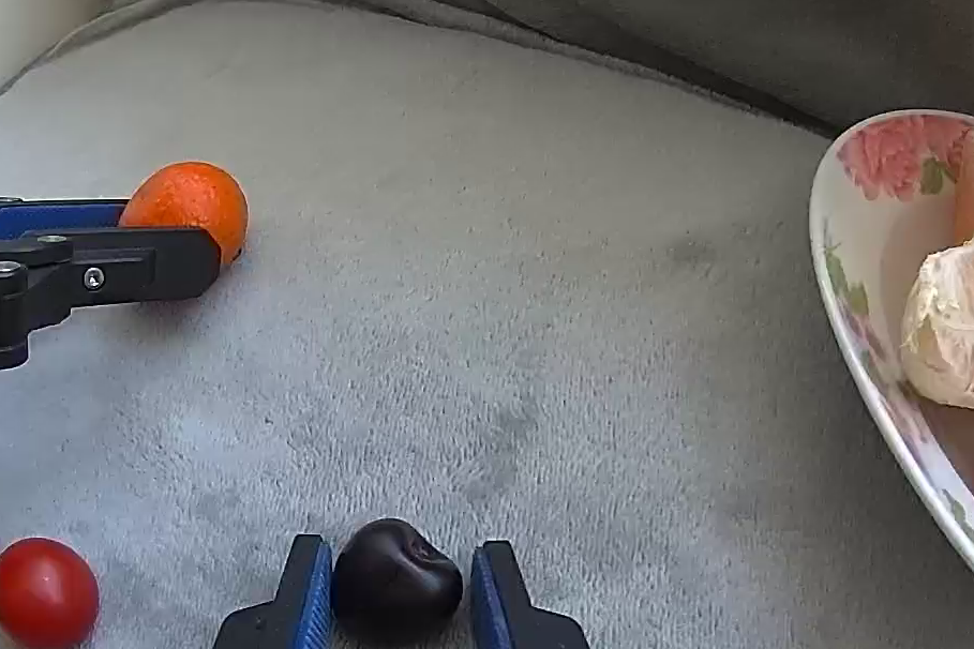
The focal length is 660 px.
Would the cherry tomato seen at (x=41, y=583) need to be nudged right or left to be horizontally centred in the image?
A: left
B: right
B
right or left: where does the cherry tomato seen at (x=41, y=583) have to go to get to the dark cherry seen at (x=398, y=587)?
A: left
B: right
B
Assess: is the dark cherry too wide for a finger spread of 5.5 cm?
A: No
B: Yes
A
